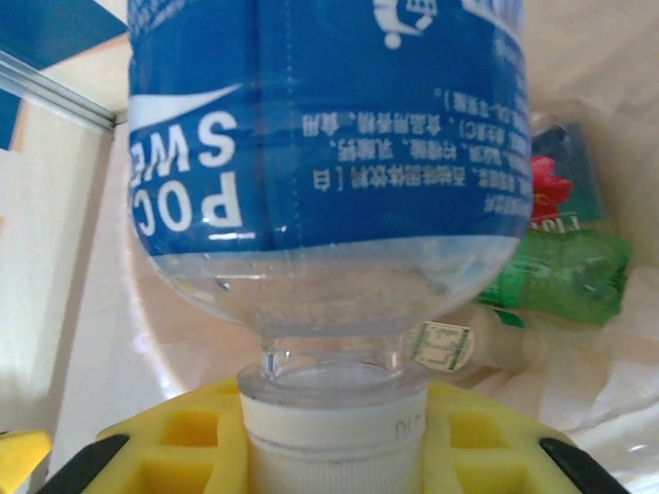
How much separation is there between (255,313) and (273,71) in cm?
3.9

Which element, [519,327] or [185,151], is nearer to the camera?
[185,151]

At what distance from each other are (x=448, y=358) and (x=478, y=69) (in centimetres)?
20.8

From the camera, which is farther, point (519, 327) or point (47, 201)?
point (47, 201)

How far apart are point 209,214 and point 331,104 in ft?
0.083

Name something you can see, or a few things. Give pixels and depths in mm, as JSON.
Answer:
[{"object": "blue-labelled bottle", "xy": [331, 154], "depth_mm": 60}]

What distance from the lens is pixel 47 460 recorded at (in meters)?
0.676

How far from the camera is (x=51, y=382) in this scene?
0.720 m

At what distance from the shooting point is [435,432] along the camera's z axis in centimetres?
6.6

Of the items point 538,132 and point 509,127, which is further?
point 538,132

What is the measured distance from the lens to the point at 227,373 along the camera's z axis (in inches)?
6.64

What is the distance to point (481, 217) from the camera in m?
0.069

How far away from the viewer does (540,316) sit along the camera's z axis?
270 mm

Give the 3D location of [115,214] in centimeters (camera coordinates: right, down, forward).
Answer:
(-37.5, -5.7, 71.3)

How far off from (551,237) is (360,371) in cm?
25.5

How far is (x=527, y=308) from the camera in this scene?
0.898 ft

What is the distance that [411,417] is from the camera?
60 mm

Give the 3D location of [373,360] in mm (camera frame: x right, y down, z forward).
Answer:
(7, 18, 66)
